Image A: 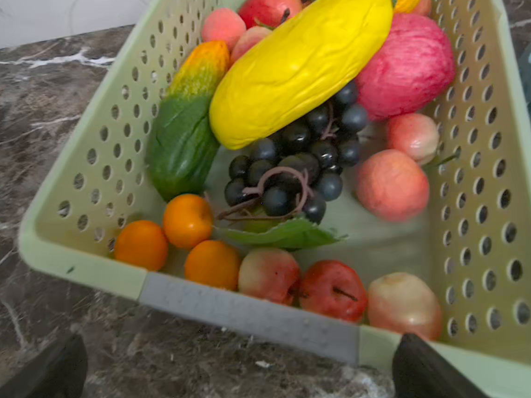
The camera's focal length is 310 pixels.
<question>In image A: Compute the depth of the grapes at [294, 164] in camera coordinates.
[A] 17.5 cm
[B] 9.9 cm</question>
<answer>[A]</answer>
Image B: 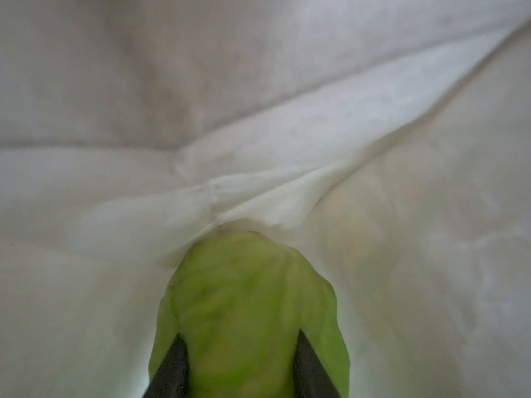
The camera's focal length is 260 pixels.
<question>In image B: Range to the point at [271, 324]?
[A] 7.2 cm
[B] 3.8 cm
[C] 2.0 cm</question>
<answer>[A]</answer>
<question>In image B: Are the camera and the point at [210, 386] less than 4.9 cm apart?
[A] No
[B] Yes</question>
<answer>[A]</answer>
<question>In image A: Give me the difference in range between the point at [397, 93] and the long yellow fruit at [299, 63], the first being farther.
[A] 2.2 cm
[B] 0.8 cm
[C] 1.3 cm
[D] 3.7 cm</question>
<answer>[D]</answer>
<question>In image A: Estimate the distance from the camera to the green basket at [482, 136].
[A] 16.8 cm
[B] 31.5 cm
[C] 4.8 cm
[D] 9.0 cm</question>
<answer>[A]</answer>
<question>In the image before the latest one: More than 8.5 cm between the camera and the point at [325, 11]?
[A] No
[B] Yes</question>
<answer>[B]</answer>
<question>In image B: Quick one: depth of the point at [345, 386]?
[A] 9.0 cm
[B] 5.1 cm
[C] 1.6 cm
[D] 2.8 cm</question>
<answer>[A]</answer>
